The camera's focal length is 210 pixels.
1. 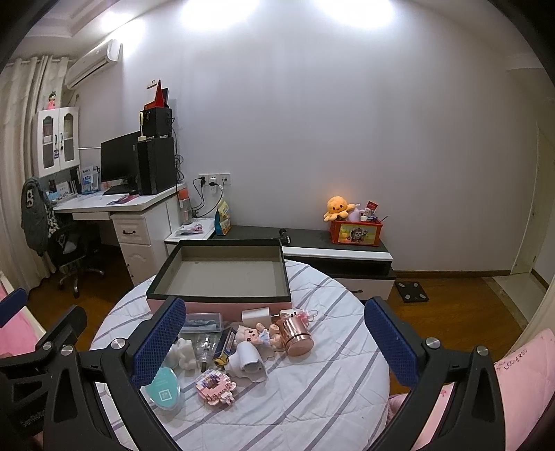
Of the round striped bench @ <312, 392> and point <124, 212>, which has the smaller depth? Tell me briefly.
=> The round striped bench @ <312, 392>, I think.
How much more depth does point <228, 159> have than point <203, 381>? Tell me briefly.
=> Something like 1164 mm.
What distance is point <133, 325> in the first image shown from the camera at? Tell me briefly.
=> About 332 mm from the camera.
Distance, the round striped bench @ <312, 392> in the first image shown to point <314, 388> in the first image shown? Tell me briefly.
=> About 6 mm apart.
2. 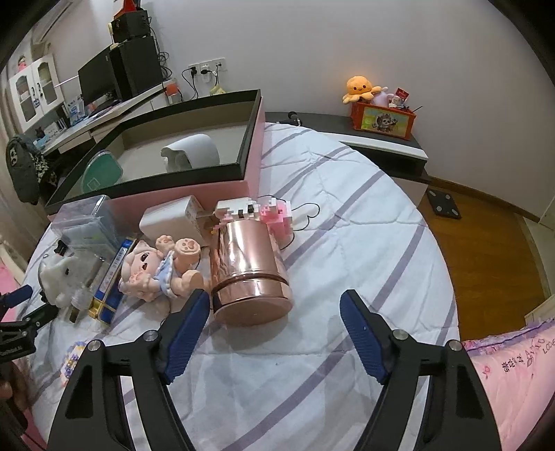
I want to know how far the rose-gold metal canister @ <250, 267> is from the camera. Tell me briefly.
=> Around 110 mm.
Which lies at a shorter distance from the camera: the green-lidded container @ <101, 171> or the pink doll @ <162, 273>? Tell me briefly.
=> the pink doll
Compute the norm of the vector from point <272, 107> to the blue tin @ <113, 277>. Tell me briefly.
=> Best guess: 1279 mm.
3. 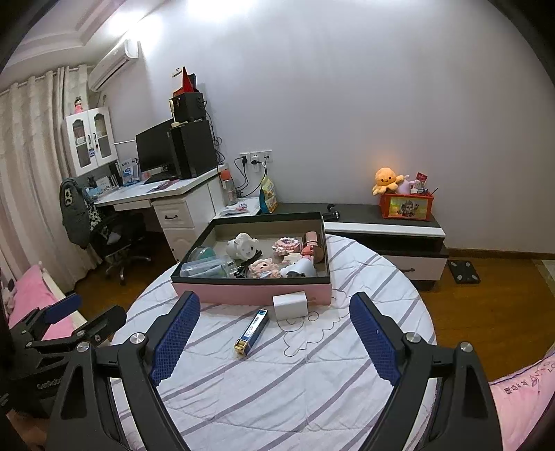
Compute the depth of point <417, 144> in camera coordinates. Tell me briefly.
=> The camera is 1038 mm from point <417, 144>.
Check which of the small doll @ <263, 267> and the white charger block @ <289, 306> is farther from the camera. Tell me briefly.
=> I'd go with the small doll.
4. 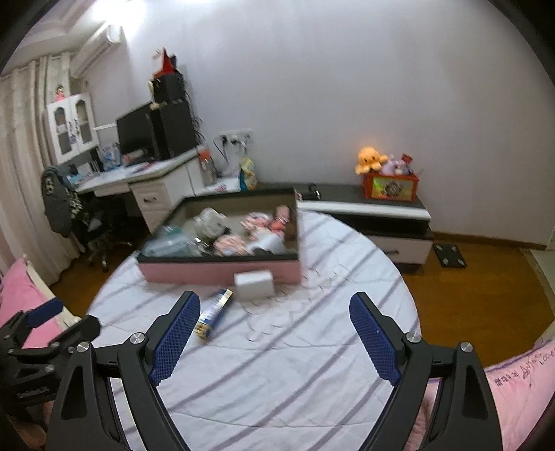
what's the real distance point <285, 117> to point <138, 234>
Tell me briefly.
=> Roughly 1752 mm in a straight line.
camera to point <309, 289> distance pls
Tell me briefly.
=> Roughly 299 mm.
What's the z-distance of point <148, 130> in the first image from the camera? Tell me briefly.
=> Maybe 1081 mm.
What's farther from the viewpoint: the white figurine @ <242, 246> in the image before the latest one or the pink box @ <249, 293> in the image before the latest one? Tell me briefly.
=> The white figurine, I'd say.
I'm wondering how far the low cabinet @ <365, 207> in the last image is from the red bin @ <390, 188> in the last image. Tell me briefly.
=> ~217 mm
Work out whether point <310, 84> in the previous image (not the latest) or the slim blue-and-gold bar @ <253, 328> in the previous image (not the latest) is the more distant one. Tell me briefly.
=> Farther: point <310, 84> in the previous image (not the latest)
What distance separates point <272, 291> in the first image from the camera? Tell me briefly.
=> Estimated at 458 mm.
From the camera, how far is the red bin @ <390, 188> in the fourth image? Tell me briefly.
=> Looks like 1079 mm.
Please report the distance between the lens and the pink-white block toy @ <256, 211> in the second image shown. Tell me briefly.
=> Roughly 138 mm from the viewpoint.
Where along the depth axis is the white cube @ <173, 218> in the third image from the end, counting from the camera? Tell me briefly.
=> 139 mm.
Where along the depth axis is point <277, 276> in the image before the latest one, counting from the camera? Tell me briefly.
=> It's roughly 344 mm from the lens.
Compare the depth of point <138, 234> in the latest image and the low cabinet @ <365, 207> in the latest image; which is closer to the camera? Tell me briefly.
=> The low cabinet @ <365, 207> in the latest image is in front.
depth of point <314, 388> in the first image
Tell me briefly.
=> 250 mm, roughly.
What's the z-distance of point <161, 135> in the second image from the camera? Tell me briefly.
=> Estimated at 319 mm.
